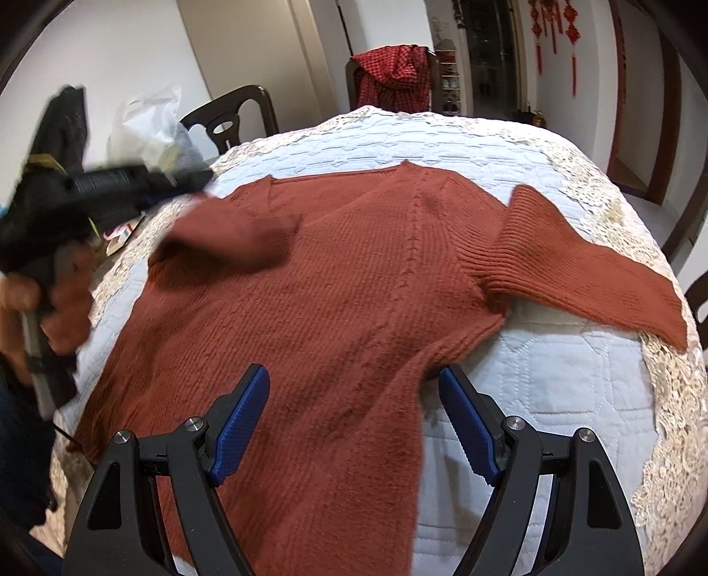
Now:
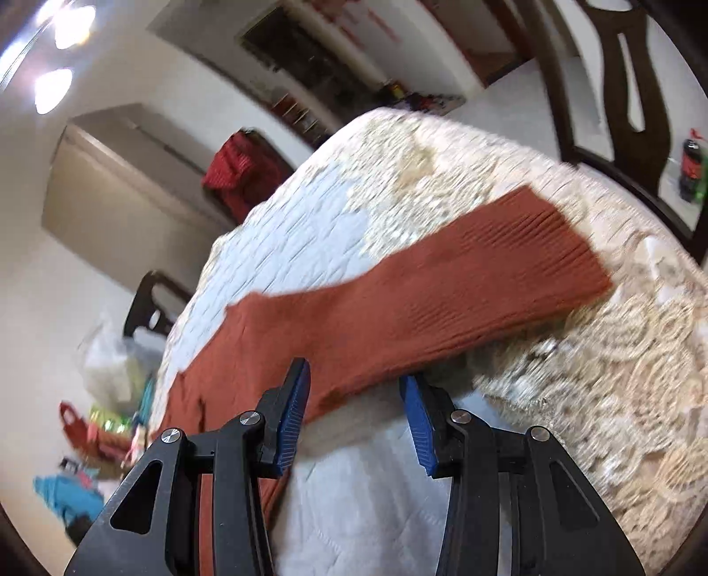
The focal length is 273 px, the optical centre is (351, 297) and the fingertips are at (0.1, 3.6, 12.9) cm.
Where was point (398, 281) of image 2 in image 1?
[618, 266]
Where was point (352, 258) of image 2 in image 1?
[577, 226]
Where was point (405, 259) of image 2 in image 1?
[618, 258]
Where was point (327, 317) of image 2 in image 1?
[573, 248]
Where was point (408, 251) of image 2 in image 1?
[621, 256]
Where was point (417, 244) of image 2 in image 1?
[622, 257]
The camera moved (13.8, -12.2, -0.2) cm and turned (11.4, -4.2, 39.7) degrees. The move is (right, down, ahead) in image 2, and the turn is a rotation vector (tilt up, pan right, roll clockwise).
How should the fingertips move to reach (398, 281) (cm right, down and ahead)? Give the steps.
In image 1: (618, 266)
Lens distortion: too large to triangulate
Estimated depth ≈ 13.7 cm
Right of the camera = (x - centre x) · depth / focal length = (398 - 351) · 13.7 / 273 = 2.4 cm
Down from the camera = (y - centre y) · depth / focal length = (281 - 297) · 13.7 / 273 = -0.8 cm
Offset = (right, down, depth) - fingertips = (2.4, -0.8, 13.7) - (0.1, 3.6, 12.9) = (2.3, -4.4, 0.8) cm
Between the fingers? no
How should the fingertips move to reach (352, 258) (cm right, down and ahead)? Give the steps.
In image 1: (577, 226)
Lens distortion: too large to triangulate
Estimated depth ≈ 19.5 cm
Right of the camera = (x - centre x) · depth / focal length = (352 - 351) · 19.5 / 273 = 0.1 cm
Down from the camera = (y - centre y) · depth / focal length = (258 - 297) · 19.5 / 273 = -2.8 cm
Offset = (right, down, depth) - fingertips = (0.1, -2.8, 19.5) - (0.1, 3.6, 12.9) = (0.0, -6.4, 6.6) cm
Between the fingers? no
